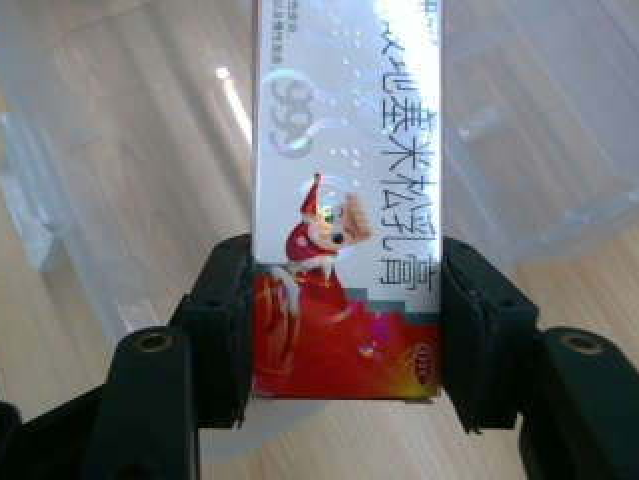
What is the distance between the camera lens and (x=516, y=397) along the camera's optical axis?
7.7 cm

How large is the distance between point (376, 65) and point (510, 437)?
0.288 metres

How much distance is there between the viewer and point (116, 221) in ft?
0.971

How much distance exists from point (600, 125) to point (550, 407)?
0.389m

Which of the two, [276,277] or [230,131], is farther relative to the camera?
[230,131]

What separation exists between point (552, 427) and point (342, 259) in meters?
0.046

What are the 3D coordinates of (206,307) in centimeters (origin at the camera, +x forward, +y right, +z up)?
(7.2, -1.9, -1.1)

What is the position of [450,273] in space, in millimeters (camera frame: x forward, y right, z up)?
(89, 26, -7)

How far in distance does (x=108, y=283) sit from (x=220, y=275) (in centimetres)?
23.8

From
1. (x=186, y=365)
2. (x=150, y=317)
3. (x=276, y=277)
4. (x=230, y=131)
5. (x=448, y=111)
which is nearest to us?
(x=186, y=365)

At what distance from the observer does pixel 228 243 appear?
0.327 feet

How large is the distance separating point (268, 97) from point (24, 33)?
336mm

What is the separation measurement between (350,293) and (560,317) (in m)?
0.291

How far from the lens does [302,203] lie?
0.299 ft

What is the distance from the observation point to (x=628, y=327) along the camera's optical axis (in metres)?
0.329

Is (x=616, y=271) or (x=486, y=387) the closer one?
(x=486, y=387)

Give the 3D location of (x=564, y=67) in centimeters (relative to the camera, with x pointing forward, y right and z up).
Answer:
(38.3, 21.1, 15.0)

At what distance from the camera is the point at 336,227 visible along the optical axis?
0.091m

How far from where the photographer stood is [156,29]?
333 mm

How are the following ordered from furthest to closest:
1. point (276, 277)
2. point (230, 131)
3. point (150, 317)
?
point (230, 131) → point (150, 317) → point (276, 277)

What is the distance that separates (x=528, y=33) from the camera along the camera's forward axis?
38.5 cm

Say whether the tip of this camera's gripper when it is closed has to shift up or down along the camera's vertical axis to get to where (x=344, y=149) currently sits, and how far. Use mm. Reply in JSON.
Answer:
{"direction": "up", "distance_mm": 26}

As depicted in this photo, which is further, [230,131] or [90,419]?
[230,131]

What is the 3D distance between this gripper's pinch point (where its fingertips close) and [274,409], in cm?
19.9

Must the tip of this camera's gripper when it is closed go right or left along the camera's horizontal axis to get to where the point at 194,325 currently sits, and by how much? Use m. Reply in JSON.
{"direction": "left", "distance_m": 0.025}

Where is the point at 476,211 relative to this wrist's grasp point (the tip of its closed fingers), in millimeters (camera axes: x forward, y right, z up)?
(222, 115, 28)

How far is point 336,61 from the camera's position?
93 millimetres
